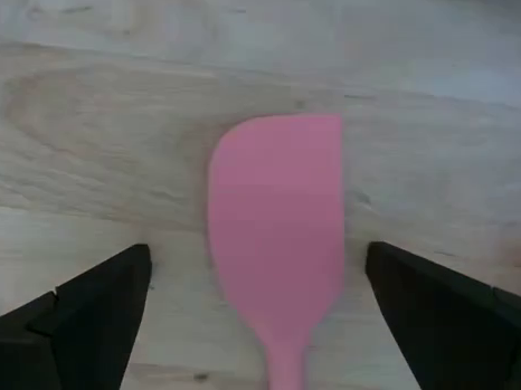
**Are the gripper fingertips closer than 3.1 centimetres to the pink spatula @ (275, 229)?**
Yep.

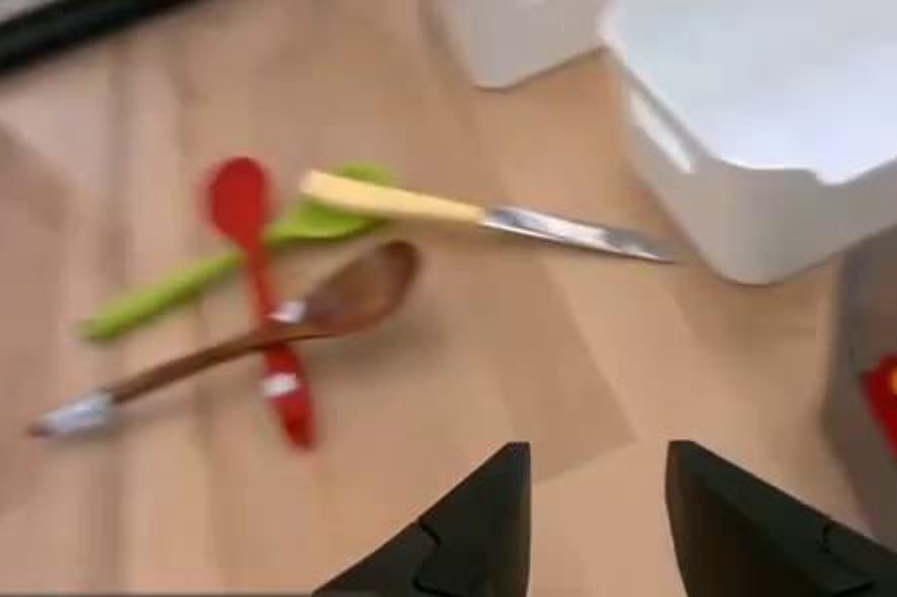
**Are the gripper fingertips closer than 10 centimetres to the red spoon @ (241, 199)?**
Nope.

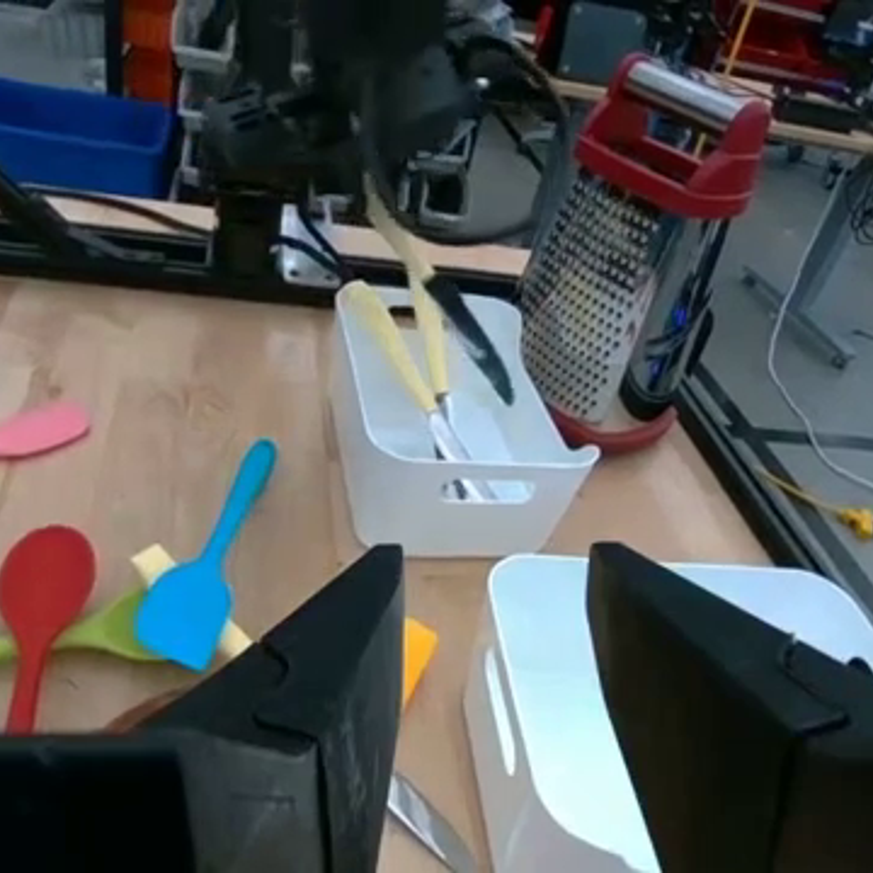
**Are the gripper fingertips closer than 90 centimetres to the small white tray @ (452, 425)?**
Yep.

